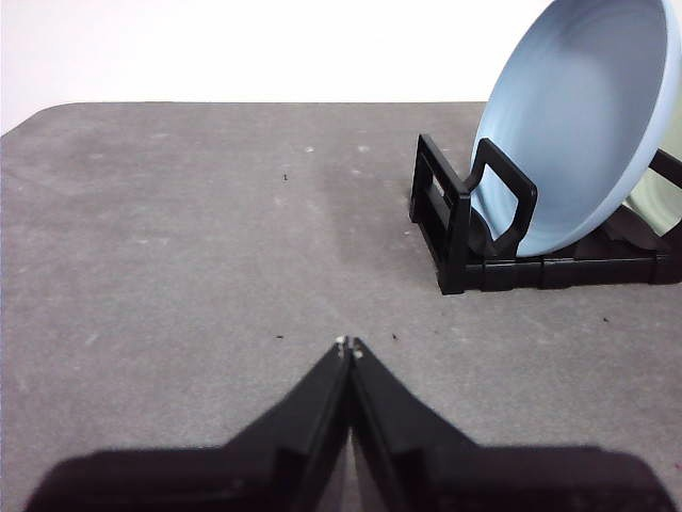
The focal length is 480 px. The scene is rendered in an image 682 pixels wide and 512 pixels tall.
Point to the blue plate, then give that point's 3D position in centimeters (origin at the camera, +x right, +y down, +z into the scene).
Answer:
(580, 122), at (16.3, -9.5, 34.4)

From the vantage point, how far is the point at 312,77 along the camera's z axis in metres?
0.725

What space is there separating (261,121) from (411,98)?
0.244 meters

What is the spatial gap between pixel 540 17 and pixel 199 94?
514 millimetres

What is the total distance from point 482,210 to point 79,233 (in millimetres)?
336

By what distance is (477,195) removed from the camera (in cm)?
41.7

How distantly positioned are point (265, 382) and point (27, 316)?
17.0 cm

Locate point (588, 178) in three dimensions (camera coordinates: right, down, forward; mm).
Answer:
(157, -51, 319)

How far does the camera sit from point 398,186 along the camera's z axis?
49.7cm

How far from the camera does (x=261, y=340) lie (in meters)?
0.301

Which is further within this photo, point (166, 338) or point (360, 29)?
point (360, 29)

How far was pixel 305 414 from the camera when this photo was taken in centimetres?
8.8

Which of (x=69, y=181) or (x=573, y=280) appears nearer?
(x=573, y=280)

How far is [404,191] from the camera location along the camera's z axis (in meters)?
0.487

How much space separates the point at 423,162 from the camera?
0.413 metres

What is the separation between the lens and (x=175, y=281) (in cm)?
34.9

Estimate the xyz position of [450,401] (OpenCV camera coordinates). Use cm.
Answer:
(5.5, 7.9, 26.5)

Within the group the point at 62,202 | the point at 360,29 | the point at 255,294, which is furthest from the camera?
the point at 360,29
